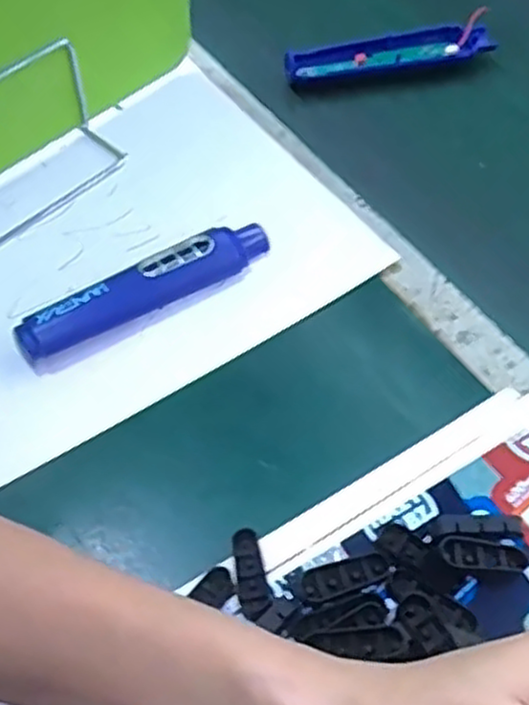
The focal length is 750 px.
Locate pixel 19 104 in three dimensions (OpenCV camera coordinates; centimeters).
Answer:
(-16.4, -16.4, 51.6)

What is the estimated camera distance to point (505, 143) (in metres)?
0.69

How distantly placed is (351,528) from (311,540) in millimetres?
22

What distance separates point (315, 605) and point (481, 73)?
478 millimetres

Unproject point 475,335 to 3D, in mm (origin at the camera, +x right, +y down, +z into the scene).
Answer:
(135, -9, 485)

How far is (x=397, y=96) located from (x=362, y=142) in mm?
65

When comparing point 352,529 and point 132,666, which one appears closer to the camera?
point 132,666

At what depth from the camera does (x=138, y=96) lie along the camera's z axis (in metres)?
0.59

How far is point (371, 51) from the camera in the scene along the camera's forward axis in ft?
2.10

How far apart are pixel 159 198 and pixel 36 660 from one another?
1.144ft

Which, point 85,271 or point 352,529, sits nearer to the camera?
point 352,529

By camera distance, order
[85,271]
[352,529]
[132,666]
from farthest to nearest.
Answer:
[85,271] → [352,529] → [132,666]

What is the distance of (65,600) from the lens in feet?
0.90

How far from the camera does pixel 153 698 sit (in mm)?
255

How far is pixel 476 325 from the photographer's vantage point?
0.49 m

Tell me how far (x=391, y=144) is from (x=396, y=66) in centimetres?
8.8

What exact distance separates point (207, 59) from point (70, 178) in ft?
0.52

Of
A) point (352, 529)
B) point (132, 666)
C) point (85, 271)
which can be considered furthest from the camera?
point (85, 271)

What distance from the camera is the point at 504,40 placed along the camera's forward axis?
2.109ft

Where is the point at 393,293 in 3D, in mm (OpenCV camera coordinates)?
(85, -37, 500)

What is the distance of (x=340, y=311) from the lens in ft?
1.61

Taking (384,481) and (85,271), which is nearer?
(384,481)

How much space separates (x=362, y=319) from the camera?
489mm
